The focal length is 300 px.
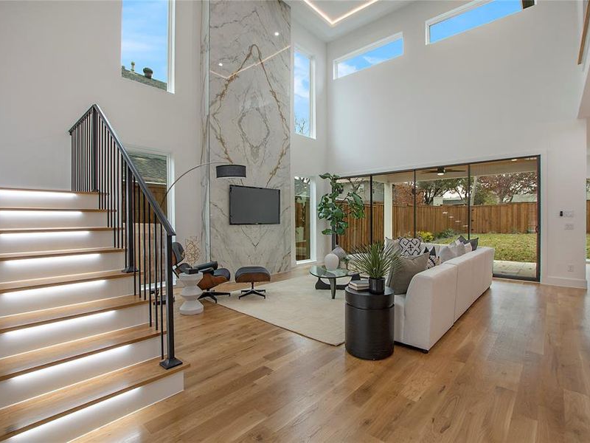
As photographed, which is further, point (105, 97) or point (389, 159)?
point (389, 159)

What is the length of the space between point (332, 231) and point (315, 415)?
620cm

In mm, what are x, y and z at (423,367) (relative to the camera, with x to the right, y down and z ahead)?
(1099, 1243, 2551)

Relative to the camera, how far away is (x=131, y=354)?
221 centimetres

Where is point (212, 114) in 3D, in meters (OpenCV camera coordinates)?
(-1.59, -2.05, 5.86)

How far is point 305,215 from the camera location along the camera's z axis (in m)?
8.38

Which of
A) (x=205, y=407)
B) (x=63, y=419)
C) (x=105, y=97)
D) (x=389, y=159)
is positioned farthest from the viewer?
(x=389, y=159)

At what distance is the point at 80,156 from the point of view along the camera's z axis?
166 inches

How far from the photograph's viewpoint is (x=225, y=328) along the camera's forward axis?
352 cm

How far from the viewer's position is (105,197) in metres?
3.47

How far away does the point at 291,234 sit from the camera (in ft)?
25.4

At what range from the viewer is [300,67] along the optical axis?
8.41 m

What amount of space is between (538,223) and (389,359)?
500 centimetres

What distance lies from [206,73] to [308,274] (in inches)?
181

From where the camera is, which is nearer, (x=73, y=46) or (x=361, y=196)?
(x=73, y=46)

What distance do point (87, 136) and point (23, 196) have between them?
1.31 m

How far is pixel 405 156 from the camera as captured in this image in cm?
732

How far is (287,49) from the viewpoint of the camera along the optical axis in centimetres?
743

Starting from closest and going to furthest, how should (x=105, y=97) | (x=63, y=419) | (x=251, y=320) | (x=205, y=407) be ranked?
(x=63, y=419) → (x=205, y=407) → (x=251, y=320) → (x=105, y=97)

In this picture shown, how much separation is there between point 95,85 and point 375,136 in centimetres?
609

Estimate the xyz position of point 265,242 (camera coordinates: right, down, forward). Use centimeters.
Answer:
(-67, 48, 686)

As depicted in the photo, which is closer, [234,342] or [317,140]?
[234,342]

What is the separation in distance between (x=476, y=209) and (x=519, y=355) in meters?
4.31
